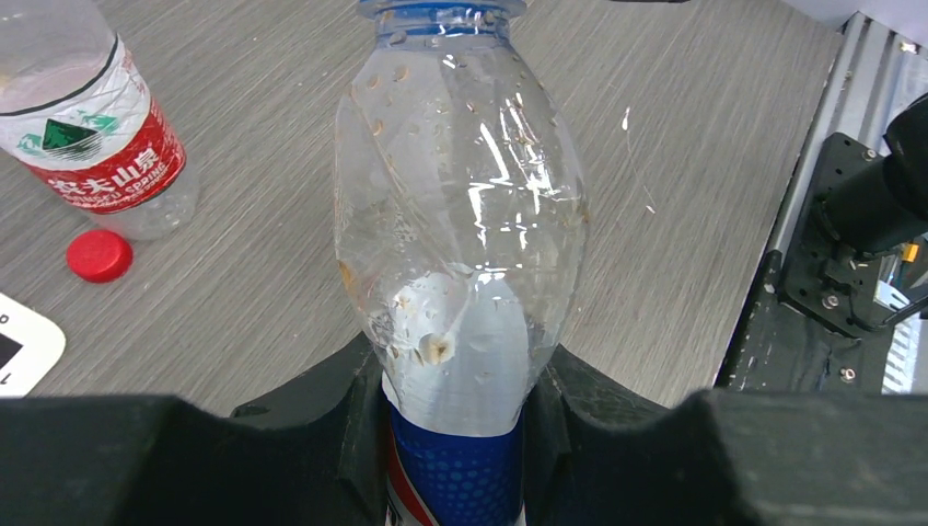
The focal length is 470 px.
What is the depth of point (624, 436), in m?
0.045
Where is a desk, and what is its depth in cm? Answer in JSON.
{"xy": [677, 164], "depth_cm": 40.1}
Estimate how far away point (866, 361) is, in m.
0.352
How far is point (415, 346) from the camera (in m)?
0.084
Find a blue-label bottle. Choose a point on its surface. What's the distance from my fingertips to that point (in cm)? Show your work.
Where the fingertips would meet: at (453, 322), depth: about 14.9 cm
Blue-label bottle: at (459, 220), depth: about 7.8 cm
Ahead = object depth - fingertip depth = 7.8 - 14.9 = -7.1 cm
Right of the fingertips: about 0.2 cm
Down from the fingertips: about -2.5 cm
Distance = sqrt(ahead^2 + right^2 + down^2) = sqrt((-7.1)^2 + 0.2^2 + (-2.5)^2) = 7.5 cm
